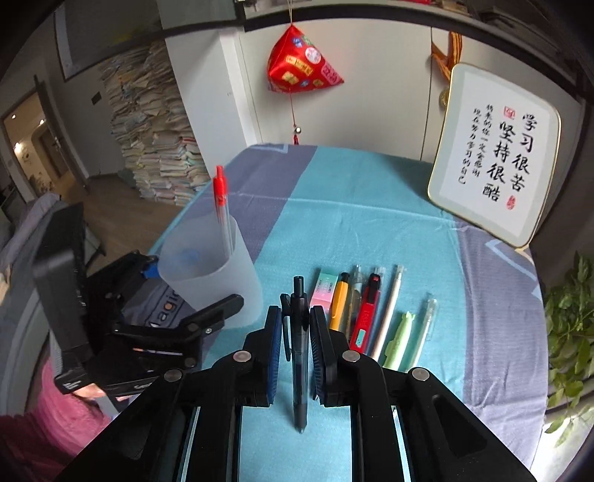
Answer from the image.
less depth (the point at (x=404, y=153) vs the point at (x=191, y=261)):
the point at (x=191, y=261)
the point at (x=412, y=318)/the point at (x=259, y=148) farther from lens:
the point at (x=259, y=148)
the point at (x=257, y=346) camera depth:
3.4 inches
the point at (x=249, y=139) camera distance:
26.8 inches
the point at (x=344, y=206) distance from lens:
12.2 inches
